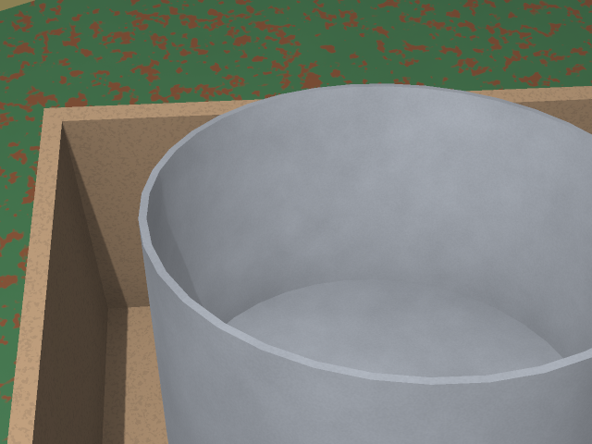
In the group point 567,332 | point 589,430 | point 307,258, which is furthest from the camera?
point 307,258

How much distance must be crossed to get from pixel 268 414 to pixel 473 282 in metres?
0.21

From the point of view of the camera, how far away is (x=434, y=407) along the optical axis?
275mm

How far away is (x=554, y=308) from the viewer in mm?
441

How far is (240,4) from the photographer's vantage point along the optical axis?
0.76 m

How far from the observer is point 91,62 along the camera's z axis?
71.3 cm

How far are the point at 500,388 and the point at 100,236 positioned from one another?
29.9cm

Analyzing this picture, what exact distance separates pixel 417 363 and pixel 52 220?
180mm

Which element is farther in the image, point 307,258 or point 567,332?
point 307,258

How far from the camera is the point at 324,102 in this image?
0.43 metres

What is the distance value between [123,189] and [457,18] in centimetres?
38.1

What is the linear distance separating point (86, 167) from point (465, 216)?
0.630 feet

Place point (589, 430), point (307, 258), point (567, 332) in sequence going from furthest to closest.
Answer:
point (307, 258) → point (567, 332) → point (589, 430)

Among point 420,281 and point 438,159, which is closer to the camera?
point 438,159

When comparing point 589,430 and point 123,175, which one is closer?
point 589,430

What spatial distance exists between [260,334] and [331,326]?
0.04 metres

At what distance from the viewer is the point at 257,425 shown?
0.30 metres

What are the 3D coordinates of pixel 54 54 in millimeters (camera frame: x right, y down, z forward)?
(-187, -130, 718)

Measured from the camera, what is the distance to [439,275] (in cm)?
48.3

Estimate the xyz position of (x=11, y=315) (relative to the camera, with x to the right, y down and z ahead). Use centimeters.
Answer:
(-17.6, 5.8, 57.4)

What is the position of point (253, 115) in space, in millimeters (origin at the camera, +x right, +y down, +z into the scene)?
(-19, -48, 417)

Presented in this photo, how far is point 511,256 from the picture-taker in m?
0.45

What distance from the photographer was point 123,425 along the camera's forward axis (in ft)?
1.73
